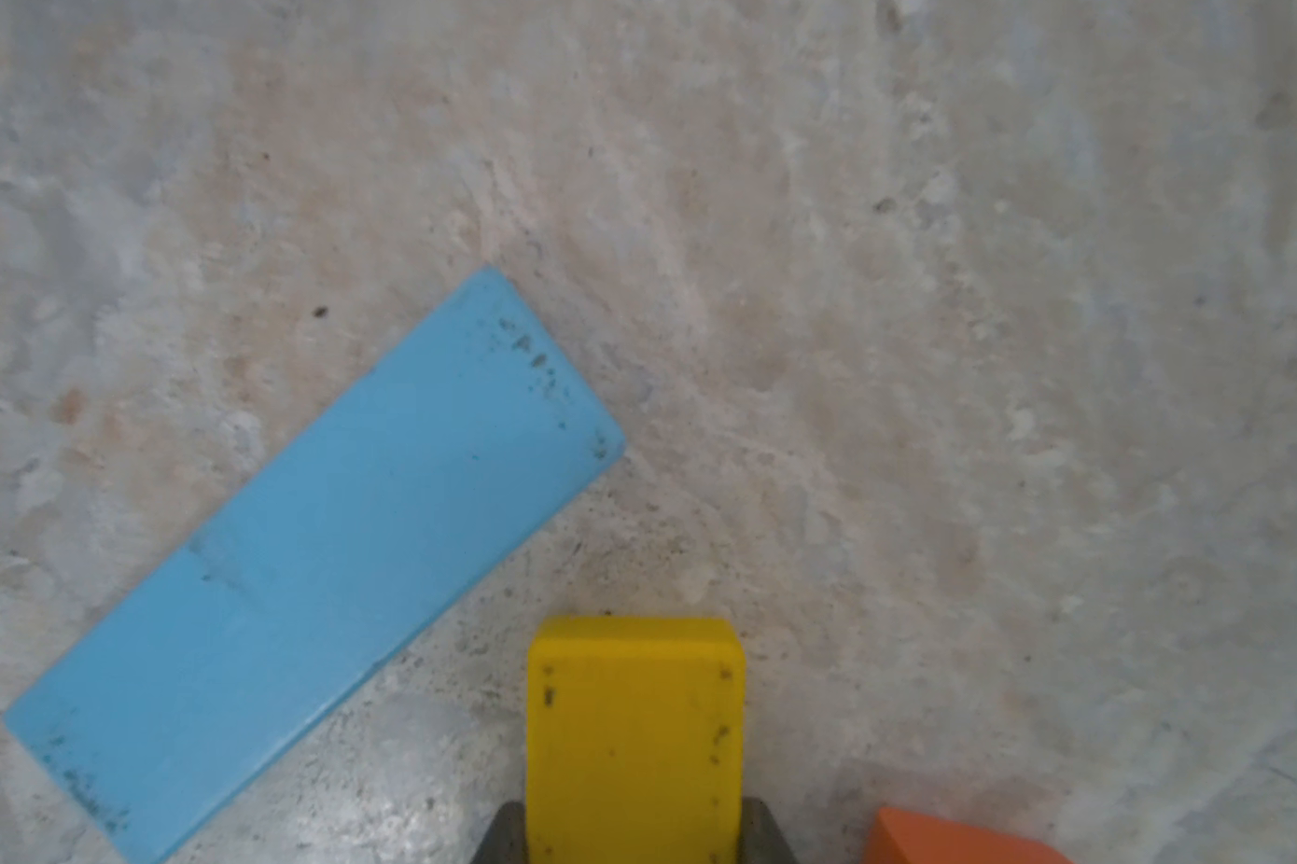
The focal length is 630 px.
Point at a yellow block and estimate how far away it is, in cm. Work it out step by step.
Location: (633, 768)
Endpoints: (526, 805), (739, 809)
Size in pixels = √((739 - 526)² + (809 - 805)²) = 213 px
True size ≈ 2.8 cm
Distance from the camera = focal length · true size / size in pixels = 630 · 2.8 / 213 = 8.3 cm
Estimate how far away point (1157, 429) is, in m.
0.093
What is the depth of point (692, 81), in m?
0.091
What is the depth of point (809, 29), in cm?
9.0
